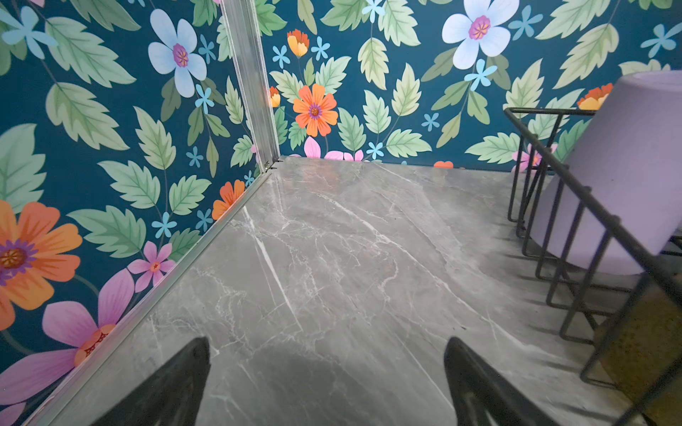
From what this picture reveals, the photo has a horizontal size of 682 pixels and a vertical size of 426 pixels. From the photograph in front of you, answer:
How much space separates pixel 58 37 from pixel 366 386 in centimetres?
37.1

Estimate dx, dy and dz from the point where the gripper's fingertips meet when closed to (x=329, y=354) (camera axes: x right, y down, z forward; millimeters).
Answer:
(2, 51, 93)

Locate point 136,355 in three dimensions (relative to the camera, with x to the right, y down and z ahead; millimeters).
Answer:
(-158, 109, 197)

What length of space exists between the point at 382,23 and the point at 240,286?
1.277 feet

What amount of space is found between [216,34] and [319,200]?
29.1cm

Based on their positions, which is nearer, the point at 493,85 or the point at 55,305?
the point at 55,305

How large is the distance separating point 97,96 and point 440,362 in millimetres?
386

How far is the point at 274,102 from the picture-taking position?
0.465 m

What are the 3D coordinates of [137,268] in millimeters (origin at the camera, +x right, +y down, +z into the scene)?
(-233, 61, 292)

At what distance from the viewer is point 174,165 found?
0.327m

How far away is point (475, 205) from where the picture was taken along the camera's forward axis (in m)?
0.318

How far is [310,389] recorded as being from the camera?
0.170m

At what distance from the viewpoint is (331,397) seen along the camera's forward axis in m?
0.166

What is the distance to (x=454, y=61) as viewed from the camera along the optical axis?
35.2 centimetres

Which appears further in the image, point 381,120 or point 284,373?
point 381,120

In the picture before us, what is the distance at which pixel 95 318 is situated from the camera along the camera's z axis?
0.835ft

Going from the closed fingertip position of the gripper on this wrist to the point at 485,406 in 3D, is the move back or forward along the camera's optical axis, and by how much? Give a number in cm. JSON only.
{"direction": "back", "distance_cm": 2.4}

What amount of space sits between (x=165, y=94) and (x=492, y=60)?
0.449 metres

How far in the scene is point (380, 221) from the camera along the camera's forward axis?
30.5 cm

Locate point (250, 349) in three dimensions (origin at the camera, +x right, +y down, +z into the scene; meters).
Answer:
(-0.063, 0.102, 0.194)

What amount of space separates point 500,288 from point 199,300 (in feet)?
0.946

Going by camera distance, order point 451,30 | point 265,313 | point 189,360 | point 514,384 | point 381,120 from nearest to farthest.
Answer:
1. point 189,360
2. point 514,384
3. point 265,313
4. point 451,30
5. point 381,120

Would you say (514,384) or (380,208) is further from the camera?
(380,208)

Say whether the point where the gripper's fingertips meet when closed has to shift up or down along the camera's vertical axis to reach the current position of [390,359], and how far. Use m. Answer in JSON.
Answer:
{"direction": "down", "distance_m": 0.052}

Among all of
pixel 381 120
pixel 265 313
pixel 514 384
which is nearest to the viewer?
pixel 514 384

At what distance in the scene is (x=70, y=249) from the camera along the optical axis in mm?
230

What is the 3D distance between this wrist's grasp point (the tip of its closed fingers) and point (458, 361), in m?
0.048
